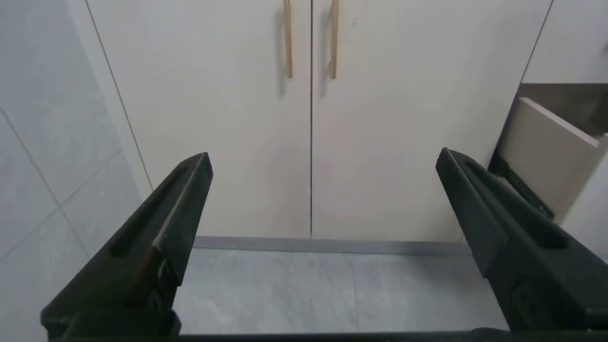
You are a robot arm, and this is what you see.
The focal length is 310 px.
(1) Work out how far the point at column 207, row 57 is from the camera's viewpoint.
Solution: 23.2 in
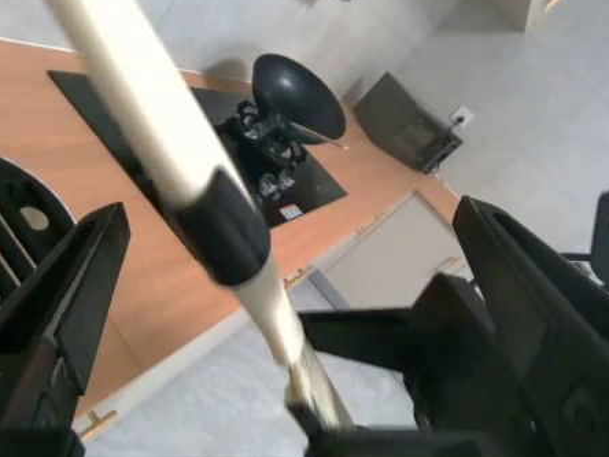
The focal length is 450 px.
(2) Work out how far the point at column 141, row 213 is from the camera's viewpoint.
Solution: 23.9 in
